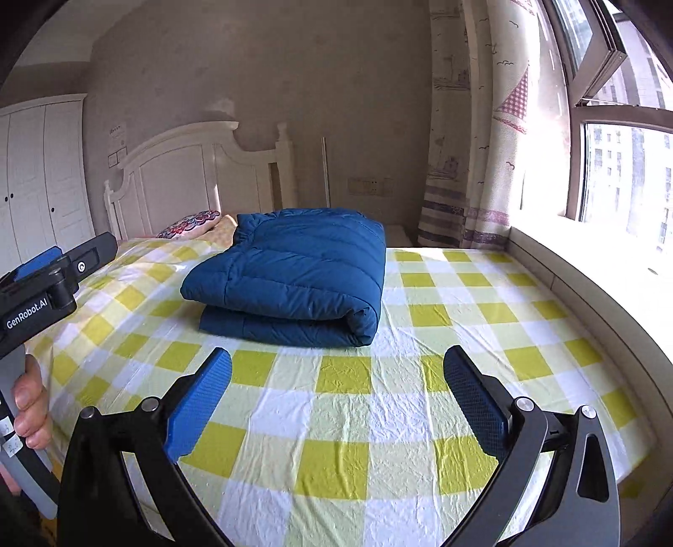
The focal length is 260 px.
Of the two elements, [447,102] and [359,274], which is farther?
[447,102]

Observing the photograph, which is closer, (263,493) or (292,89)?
(263,493)

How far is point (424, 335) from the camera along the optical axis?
313mm

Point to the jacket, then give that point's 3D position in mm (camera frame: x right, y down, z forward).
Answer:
[293,270], at (-52, -8, 296)

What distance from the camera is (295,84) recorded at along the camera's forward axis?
1.006 metres

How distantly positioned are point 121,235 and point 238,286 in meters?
1.985

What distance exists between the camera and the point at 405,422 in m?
0.204

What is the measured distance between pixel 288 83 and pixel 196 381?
138.0cm

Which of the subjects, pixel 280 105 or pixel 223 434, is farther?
pixel 280 105

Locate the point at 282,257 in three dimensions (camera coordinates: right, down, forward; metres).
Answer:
(-0.069, -0.025, 0.312)

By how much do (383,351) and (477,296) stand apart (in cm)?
20.9

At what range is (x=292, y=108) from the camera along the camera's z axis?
3.493 feet

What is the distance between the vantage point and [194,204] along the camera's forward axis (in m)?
1.298

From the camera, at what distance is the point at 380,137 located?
1.096m

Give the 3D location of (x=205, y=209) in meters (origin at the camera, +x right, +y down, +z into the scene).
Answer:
(-0.760, -0.390, 1.303)

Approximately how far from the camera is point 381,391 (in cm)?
23.9

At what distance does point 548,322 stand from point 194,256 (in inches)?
30.76

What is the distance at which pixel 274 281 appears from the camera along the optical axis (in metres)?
0.288
